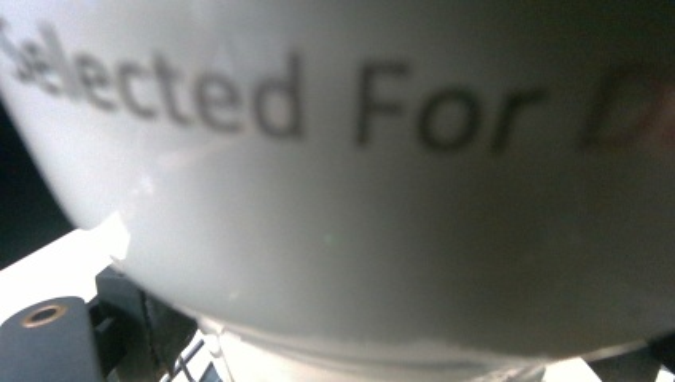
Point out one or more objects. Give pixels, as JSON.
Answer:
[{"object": "cup wall", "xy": [358, 198]}]

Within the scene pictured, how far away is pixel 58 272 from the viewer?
0.379 metres

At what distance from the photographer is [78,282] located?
1.201 ft
